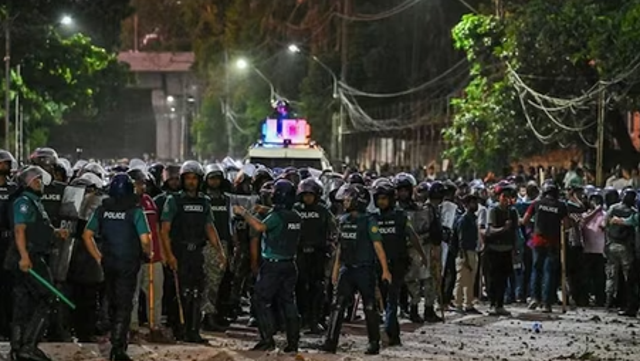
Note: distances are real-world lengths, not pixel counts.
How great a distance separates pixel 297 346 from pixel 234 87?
6580 cm

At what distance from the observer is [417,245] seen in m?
15.2

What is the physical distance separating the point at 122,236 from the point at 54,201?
6.48 feet

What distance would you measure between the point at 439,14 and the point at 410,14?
1423 millimetres

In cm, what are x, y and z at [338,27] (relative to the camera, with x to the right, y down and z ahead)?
(87, -717, 6441)

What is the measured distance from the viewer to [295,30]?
69380mm

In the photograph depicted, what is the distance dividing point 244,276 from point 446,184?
15.1ft

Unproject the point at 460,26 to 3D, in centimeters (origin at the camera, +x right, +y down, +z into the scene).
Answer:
(407, -446, 3978)

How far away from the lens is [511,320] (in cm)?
1890

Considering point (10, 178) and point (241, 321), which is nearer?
point (10, 178)

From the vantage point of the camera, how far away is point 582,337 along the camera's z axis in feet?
54.9

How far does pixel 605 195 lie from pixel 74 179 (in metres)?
9.16

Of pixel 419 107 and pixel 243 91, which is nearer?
pixel 419 107

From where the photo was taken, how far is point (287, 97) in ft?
242

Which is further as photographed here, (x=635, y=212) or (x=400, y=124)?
(x=400, y=124)

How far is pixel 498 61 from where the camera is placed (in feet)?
137

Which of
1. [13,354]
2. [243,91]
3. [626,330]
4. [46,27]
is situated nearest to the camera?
[13,354]

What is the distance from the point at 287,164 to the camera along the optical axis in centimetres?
2979

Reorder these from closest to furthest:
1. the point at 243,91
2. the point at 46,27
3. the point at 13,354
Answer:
1. the point at 13,354
2. the point at 46,27
3. the point at 243,91

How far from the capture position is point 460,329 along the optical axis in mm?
17668

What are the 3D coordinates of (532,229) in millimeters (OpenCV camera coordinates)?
(3218, 740, 20811)

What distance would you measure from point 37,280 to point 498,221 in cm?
850

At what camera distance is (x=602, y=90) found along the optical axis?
3197cm
